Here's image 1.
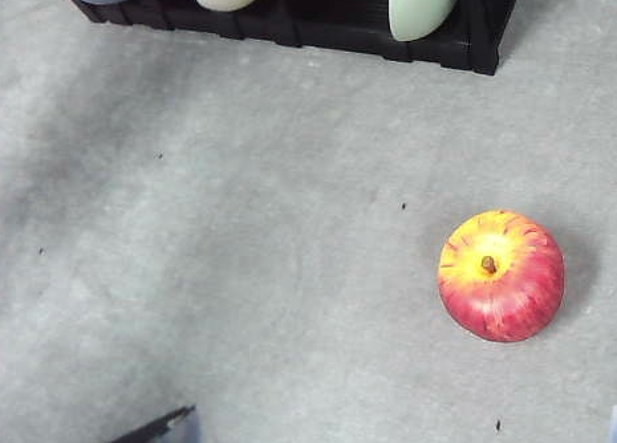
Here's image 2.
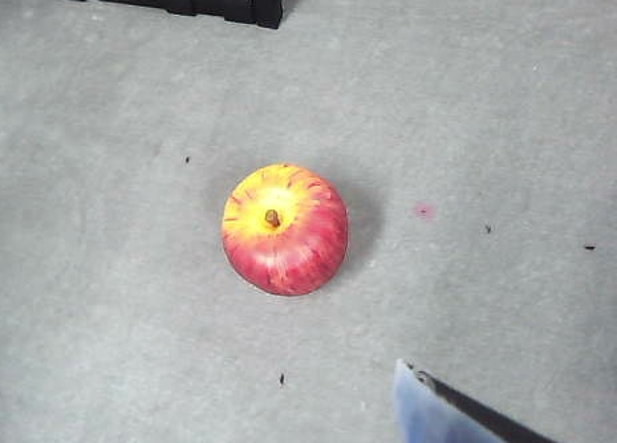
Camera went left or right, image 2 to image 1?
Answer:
Left.
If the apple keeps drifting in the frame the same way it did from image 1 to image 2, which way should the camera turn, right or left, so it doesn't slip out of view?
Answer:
Left.
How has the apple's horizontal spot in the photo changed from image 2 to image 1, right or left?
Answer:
Right.
